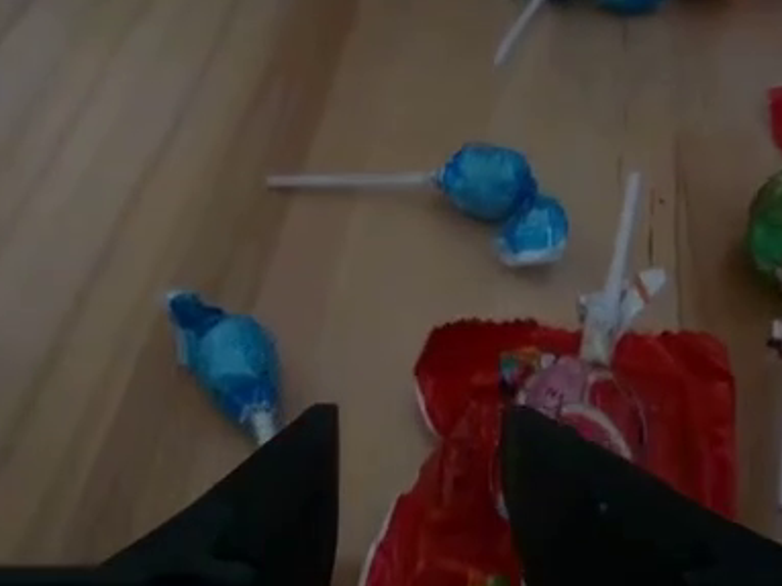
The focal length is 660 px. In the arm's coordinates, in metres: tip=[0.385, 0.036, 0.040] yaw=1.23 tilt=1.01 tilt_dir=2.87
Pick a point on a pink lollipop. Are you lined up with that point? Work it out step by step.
Pink lollipop: at (578, 393)
Spot straight below the gripper: (433, 501)
Offset right in the image ≈ 0.029 m
Offset up in the image ≈ 0.017 m
Image right, in the arm's axes = (cos(yaw), sin(yaw)) = (cos(1.23), sin(1.23)) = (0.334, 0.942)
Image up, in the arm's axes = (-sin(yaw), cos(yaw)) = (-0.942, 0.334)
Move = offset right × image right + offset up × image up = 0.029 × (0.334, 0.942) + 0.017 × (-0.942, 0.334) = (-0.006, 0.033) m
Target = tip + move = (0.385, 0.036) + (-0.006, 0.033) = (0.379, 0.069) m
Length of the move = √((-0.006)² + 0.033²) = 0.034 m
Lined up (within 0.02 m)? 0.034 ≥ 0.02, so no
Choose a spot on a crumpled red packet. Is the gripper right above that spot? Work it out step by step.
Crumpled red packet: at (450, 513)
Spot straight below the gripper: (433, 501)
Offset right in the image ≈ 0.003 m
Offset up in the image ≈ -0.002 m
Image right, in the arm's axes = (cos(yaw), sin(yaw)) = (cos(1.23), sin(1.23)) = (0.334, 0.942)
Image up, in the arm's axes = (-sin(yaw), cos(yaw)) = (-0.942, 0.334)
Move = offset right × image right + offset up × image up = 0.003 × (0.334, 0.942) + (-0.002) × (-0.942, 0.334) = (0.003, 0.002) m
Target = tip + move = (0.385, 0.036) + (0.003, 0.002) = (0.388, 0.038) m
Length of the move = √(0.003² + 0.002²) = 0.004 m
Lined up (within 0.02 m)? 0.004 < 0.02, so yes
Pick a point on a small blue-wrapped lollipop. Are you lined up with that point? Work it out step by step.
Small blue-wrapped lollipop: at (223, 356)
Spot straight below the gripper: (433, 501)
Offset right in the image ≈ -0.045 m
Offset up in the image ≈ 0.035 m
Image right, in the arm's axes = (cos(yaw), sin(yaw)) = (cos(1.23), sin(1.23)) = (0.334, 0.942)
Image up, in the arm's axes = (-sin(yaw), cos(yaw)) = (-0.942, 0.334)
Move = offset right × image right + offset up × image up = -0.045 × (0.334, 0.942) + 0.035 × (-0.942, 0.334) = (-0.048, -0.031) m
Target = tip + move = (0.385, 0.036) + (-0.048, -0.031) = (0.337, 0.005) m
Length of the move = √((-0.048)² + (-0.031)²) = 0.057 m
Lined up (within 0.02 m)? 0.057 ≥ 0.02, so no
